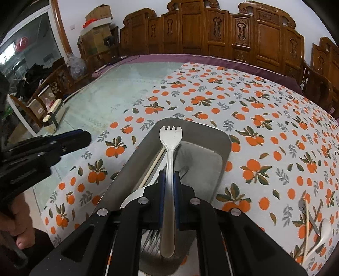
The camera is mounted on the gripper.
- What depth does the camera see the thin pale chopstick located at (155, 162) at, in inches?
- Roughly 8.7 in.
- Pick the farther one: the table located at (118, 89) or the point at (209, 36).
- The point at (209, 36).
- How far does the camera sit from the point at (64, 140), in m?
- Roughly 0.101 m.
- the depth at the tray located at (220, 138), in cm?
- Roughly 18.7 cm.
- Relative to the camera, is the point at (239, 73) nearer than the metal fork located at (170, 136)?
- No.
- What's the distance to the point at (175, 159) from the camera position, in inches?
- Roughly 8.8 in.
